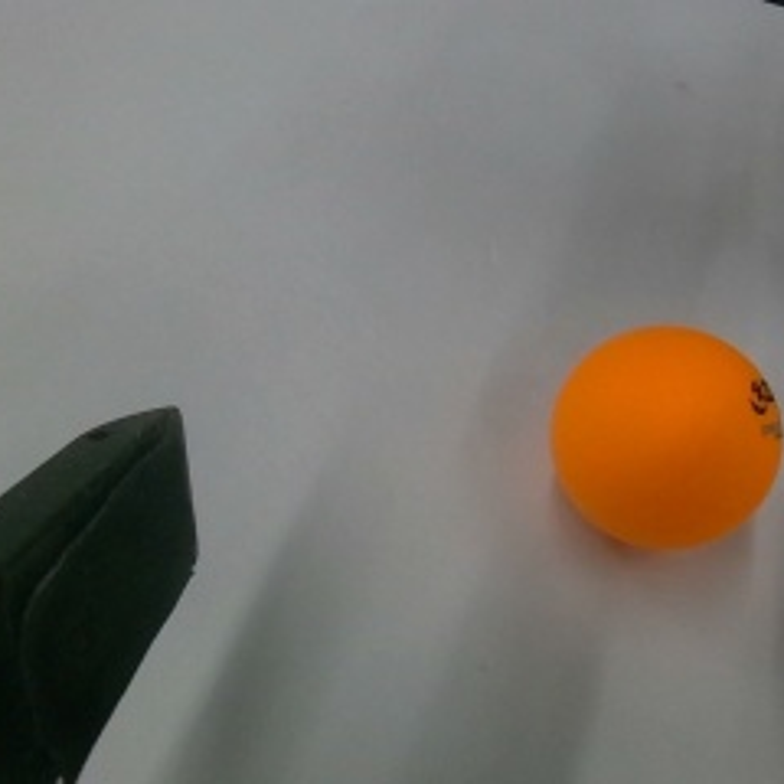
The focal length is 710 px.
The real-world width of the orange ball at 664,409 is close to 38 millimetres.
